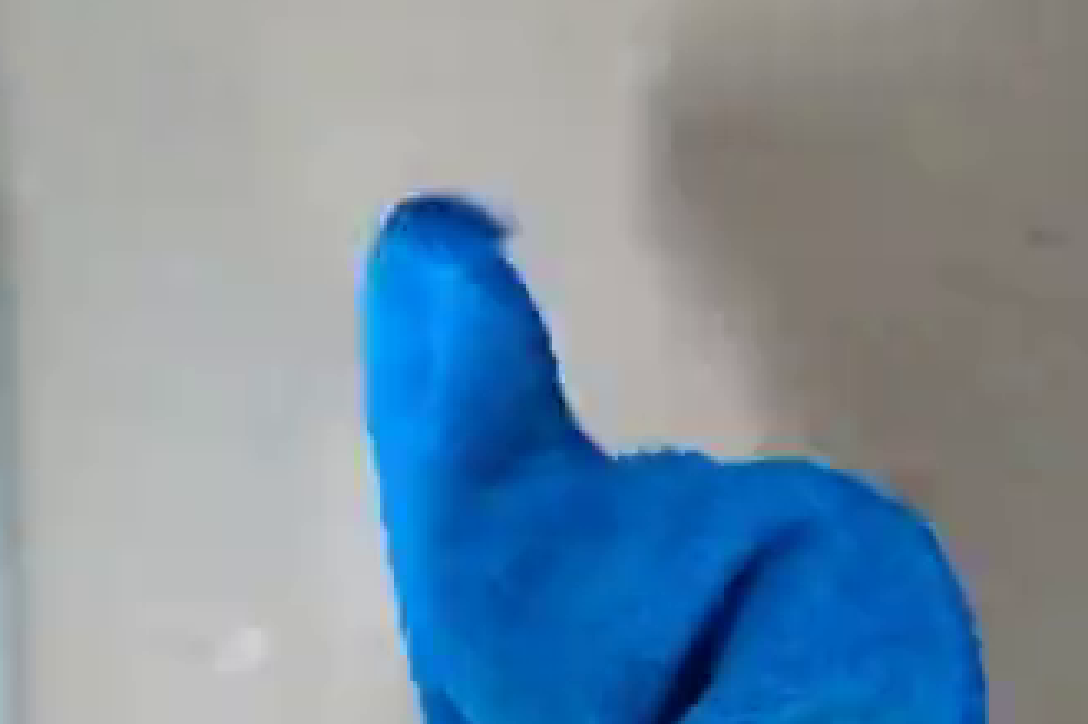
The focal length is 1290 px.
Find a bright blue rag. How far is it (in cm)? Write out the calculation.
Pixel: (682, 652)
Edges: (409, 651), (962, 593)
Span in pixels = √((962 - 409)² + (651 - 593)²) = 556 px
Actual span ≈ 6.7 cm
Distance = focal length × actual span / span in pixels = 1290 × 6.7 / 556 = 15.5 cm
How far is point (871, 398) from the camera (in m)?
0.341
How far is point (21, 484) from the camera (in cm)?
36.9
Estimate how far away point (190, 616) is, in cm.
38.0
